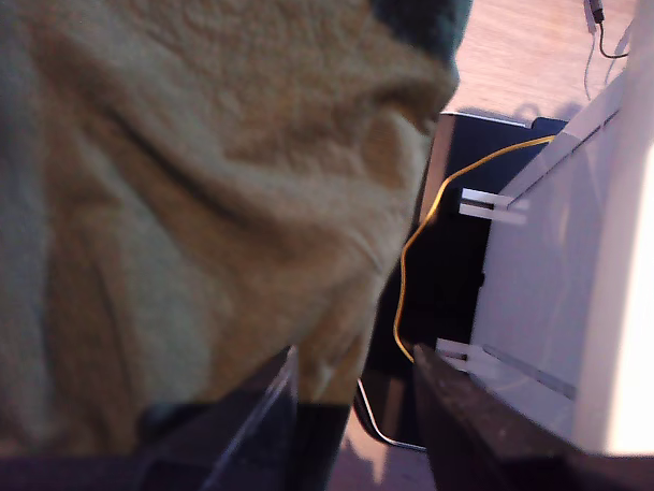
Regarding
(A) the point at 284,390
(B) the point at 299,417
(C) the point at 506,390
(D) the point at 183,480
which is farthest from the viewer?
(C) the point at 506,390

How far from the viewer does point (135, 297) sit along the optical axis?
14.1 centimetres

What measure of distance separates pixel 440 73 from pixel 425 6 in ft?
0.067

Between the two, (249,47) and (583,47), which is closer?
(249,47)

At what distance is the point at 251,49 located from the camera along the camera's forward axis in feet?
0.493

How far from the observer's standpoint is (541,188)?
22.86 inches

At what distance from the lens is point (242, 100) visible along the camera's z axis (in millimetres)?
148

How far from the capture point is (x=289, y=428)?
0.380 ft

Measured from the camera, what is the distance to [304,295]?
14.0cm

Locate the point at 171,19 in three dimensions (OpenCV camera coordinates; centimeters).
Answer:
(-4.7, -6.8, 15.1)

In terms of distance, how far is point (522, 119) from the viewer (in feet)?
2.828

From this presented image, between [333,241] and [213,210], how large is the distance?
0.036 metres

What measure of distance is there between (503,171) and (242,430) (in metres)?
0.781

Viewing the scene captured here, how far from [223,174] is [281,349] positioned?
0.177 ft

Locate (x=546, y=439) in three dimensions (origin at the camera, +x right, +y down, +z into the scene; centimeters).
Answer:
(3.7, 3.3, 8.0)

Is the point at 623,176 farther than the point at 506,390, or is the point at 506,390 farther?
the point at 506,390

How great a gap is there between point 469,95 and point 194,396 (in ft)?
2.791

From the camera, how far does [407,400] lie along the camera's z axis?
2.506 ft

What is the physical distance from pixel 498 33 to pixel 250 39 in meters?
0.874

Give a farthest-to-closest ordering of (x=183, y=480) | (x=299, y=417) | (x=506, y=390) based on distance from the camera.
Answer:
1. (x=506, y=390)
2. (x=299, y=417)
3. (x=183, y=480)

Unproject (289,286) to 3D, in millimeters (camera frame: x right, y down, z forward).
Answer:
(-11, 12, 140)

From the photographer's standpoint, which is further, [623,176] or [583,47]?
[583,47]

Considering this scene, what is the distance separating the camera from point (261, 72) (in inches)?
5.88
